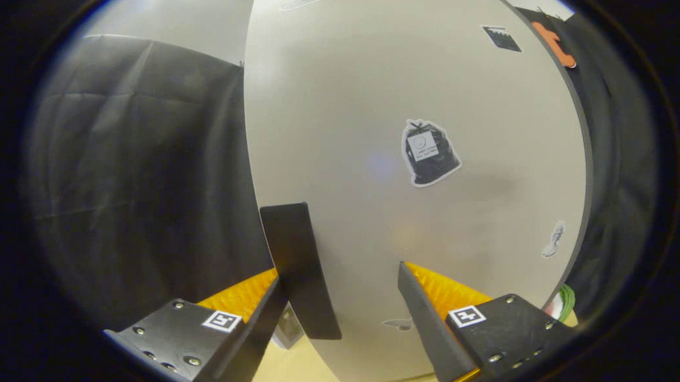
[request] What distance is there between the point at column 184, row 212 and the point at column 200, row 55, in m?
[reply] About 0.721 m apart.
[request] What distance is there between the point at column 200, row 236 and the point at column 249, row 324, in m?
[reply] About 0.691 m apart.
[request] What distance is there between the point at column 181, row 94 and the point at column 222, row 132, in m?
[reply] About 0.260 m apart.
[request] Is the point at column 200, row 236 farther from the camera than the point at column 222, row 132, or is it the other way around?
[reply] The point at column 222, row 132 is further.
[request] How much distance separates the camera from the point at column 232, row 165, in m?
[reply] About 0.782 m.
